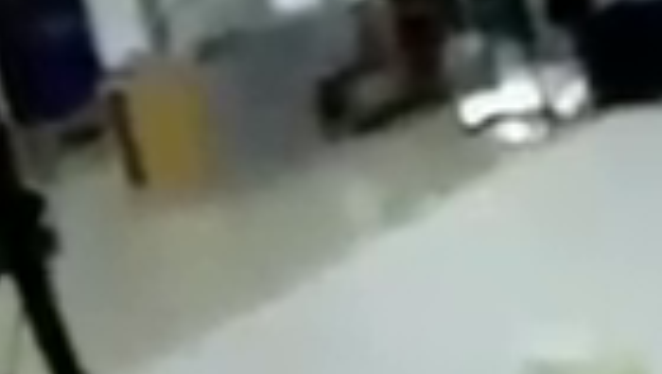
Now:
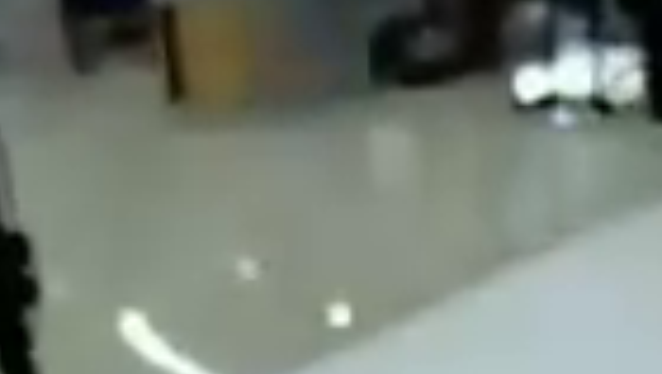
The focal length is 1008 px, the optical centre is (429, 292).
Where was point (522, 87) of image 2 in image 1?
[469, 113]
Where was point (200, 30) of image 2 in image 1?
[151, 110]
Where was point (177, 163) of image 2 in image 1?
[150, 238]
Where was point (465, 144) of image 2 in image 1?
[422, 169]
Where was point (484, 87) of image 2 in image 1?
[433, 121]
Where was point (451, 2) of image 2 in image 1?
[388, 46]
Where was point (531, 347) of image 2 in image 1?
[512, 227]
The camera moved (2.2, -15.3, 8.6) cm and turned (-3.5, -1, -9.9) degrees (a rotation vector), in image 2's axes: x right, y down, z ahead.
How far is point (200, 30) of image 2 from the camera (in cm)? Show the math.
Same point in image 1: (151, 110)
Lens distortion: too large to triangulate
Depth by eye ≈ 518.0 cm
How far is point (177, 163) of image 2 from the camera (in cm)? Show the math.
Same point in image 1: (150, 238)
Lens distortion: too large to triangulate
Depth by eye ≈ 476.4 cm
